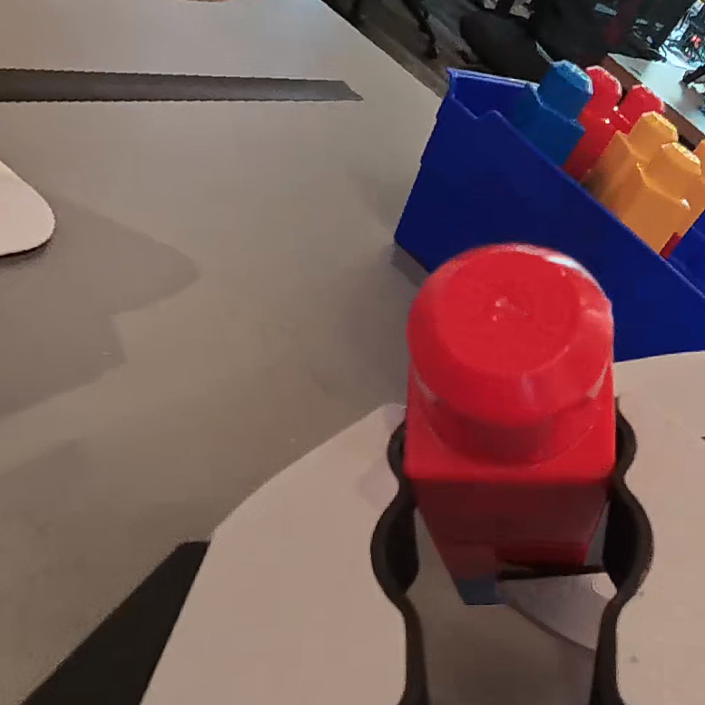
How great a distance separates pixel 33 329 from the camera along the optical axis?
29.6cm

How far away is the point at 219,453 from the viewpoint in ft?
0.92

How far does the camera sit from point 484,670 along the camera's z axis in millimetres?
247

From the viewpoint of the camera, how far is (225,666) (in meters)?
0.08

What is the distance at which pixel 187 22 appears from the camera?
0.58 metres

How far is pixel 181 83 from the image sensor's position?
503 millimetres

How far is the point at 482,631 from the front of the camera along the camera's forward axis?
259 mm
